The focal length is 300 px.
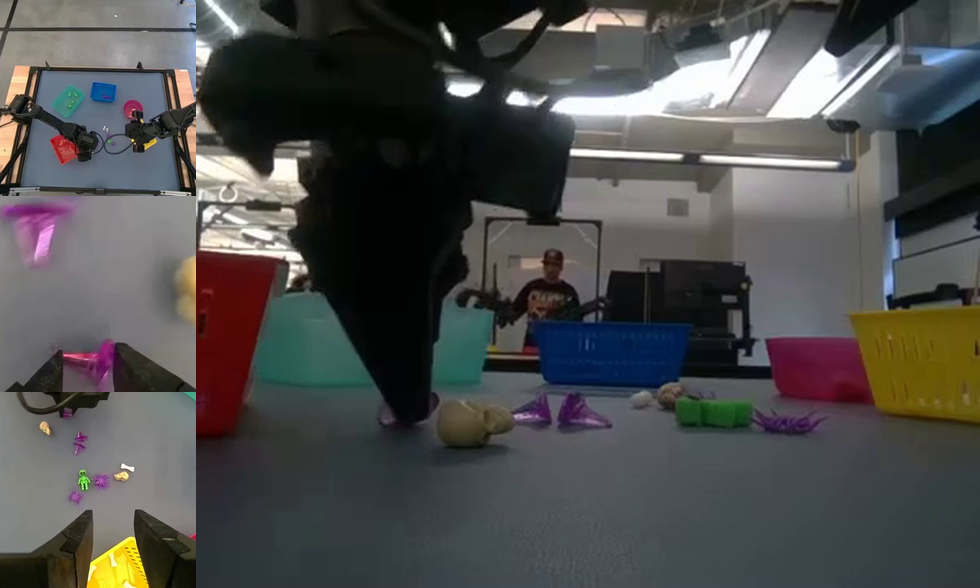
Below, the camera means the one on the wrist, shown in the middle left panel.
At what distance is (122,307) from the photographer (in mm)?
112

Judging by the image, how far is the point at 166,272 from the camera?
115 mm

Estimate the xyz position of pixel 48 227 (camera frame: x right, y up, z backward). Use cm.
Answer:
(-1.7, 2.3, -10.1)

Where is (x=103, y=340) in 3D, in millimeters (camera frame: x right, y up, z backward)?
(2, -17, -111)

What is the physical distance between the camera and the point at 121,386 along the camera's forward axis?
0.298 ft

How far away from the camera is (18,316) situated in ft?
0.337

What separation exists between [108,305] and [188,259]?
0.032 m

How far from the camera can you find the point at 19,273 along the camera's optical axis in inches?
3.99

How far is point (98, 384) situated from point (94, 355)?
1.2 cm

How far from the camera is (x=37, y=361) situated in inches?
4.17

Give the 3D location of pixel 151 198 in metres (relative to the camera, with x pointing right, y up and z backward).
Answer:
(0.018, 0.034, -0.111)

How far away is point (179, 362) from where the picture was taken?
12.0cm

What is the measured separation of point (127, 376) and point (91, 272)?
0.129ft

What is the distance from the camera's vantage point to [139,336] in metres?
0.115

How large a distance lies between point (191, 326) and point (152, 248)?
3.3 cm

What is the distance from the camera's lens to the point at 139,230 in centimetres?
11.1

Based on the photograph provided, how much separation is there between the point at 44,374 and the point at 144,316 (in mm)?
51
